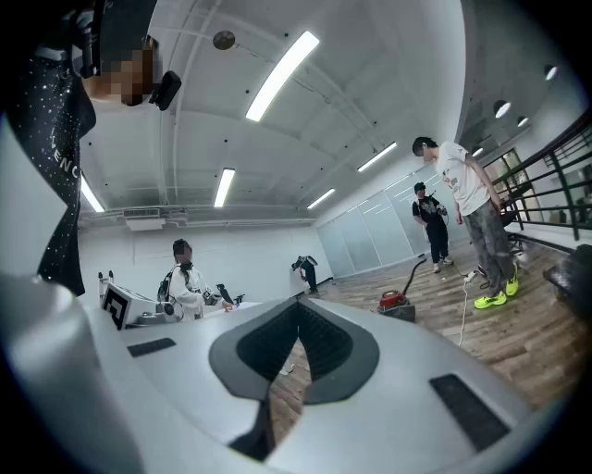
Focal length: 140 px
How far does the camera sit from the vacuum cleaner at (397, 302)? A rough figure will do.
108 cm
Which is nearer in depth, the spot at (341, 125) or the spot at (272, 120)?
The spot at (272, 120)
Is the camera closer to the spot at (257, 115) than to the spot at (283, 281)? True or false?
True
what is distance between the vacuum cleaner at (397, 302) and the spot at (268, 218)
A rough figure will do.
491 cm
Give the depth of the spot at (321, 175) relative to the camera. A rough figure will do.
476 cm
Say the depth of the spot at (268, 218). A rough figure will do.
536 cm
Length of the straight line joining the spot at (272, 120) and the spot at (331, 292)? A rough figure will do.
467 cm
